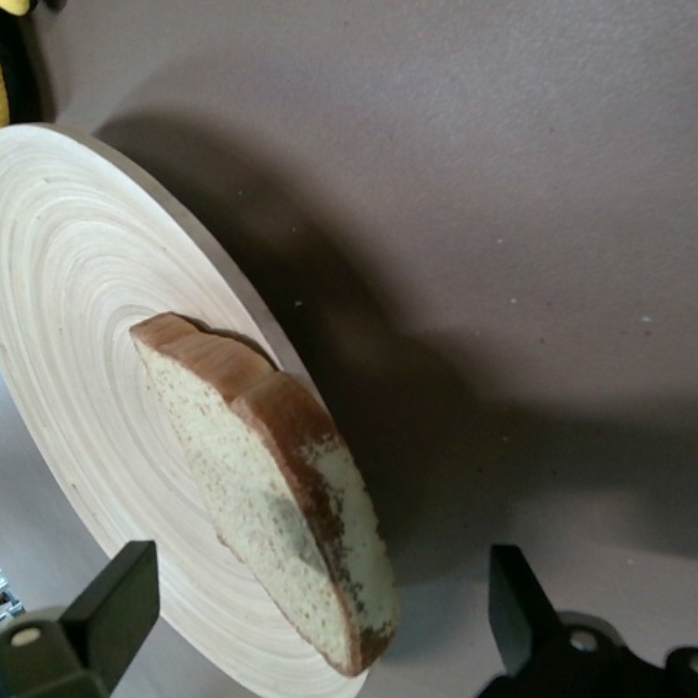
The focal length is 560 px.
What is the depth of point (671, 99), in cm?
11.2
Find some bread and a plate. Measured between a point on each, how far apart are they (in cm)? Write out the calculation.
Bread: at (282, 487), depth: about 14.3 cm
Plate: at (82, 247), depth: about 25.0 cm
Offset across the image: about 13.3 cm
Depth offset = 25.0 - 14.3 = 10.7 cm
Total distance = sqrt(offset across the image^2 + depth offset^2) = sqrt(13.3^2 + 10.7^2) = 17.1 cm
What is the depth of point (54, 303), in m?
0.297
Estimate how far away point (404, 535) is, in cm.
22.6
